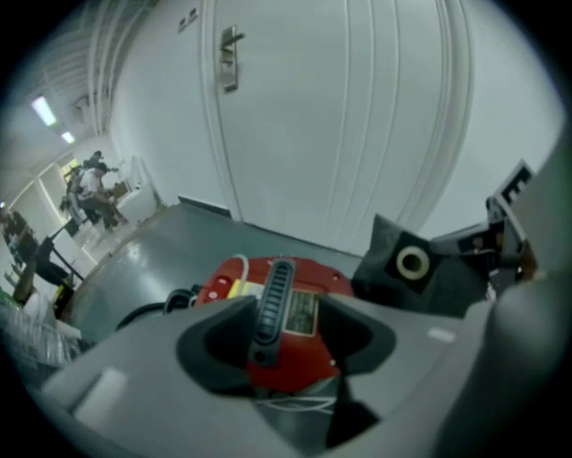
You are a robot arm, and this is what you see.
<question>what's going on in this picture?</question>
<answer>a gripper with dark fingers is at a red object with a ribbed dark strip, in front of a closed white door, with some people off in the background on the left.</answer>
<question>i need the depth for the point at x=271, y=309
In cm, please. Return JSON.</question>
<answer>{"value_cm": 13.5}</answer>
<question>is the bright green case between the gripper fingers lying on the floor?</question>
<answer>the case-like thing between the fingers is actually red, not green.</answer>
<question>What's the depth to the surface at x=358, y=190, in cm? Return JSON.</question>
<answer>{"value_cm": 49.6}</answer>
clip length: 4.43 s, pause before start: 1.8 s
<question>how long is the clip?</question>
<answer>4.43 s</answer>
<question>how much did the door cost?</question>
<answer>i can't tell the door's price from a photo.</answer>
